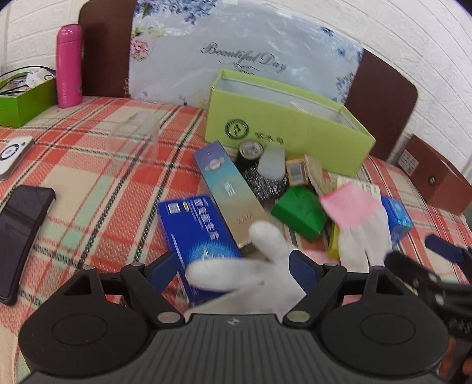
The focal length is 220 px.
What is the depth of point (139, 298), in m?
0.07
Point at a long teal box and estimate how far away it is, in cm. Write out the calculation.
Pixel: (232, 192)
Edge pixels: (215, 201), (247, 184)
Apparent size = √((247 − 215)² + (201 − 184)²) = 36 px
Actual size ≈ 3.7 cm
Depth = focal length × actual size / apparent size = 220 × 3.7 / 36 = 22.6 cm
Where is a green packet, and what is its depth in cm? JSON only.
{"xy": [299, 211], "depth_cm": 23.8}
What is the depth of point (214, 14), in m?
0.31
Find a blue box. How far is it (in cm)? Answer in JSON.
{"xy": [200, 233], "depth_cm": 19.3}
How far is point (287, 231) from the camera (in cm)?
23.8
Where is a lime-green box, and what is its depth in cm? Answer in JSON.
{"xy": [283, 133], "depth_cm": 31.1}
